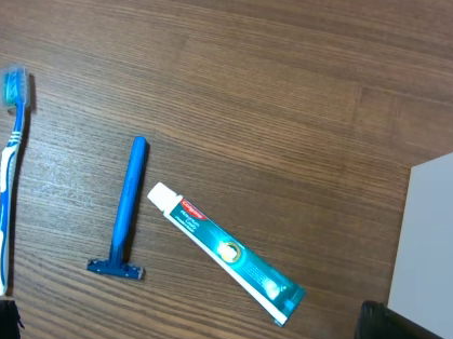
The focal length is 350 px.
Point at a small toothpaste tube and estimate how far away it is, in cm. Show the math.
Position in the image: (277, 292)
Edges: (161, 183), (294, 309)
Size in pixels = √((294 − 161)² + (309 − 183)²) = 183 px
True size ≈ 14.2 cm
Distance = focal length × true size ÷ size in pixels = 350 × 14.2 ÷ 183 = 27.2 cm
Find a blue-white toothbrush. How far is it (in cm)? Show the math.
Position in the image: (12, 92)
Edges: (7, 289), (14, 65)
Size in pixels = √((14 − 7)² + (289 − 65)²) = 224 px
True size ≈ 18.5 cm
Distance = focal length × true size ÷ size in pixels = 350 × 18.5 ÷ 224 = 28.9 cm
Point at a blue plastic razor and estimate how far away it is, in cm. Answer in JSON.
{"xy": [114, 267], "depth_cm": 26.7}
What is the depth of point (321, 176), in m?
0.295
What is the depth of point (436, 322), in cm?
22.0
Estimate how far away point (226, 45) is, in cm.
31.5
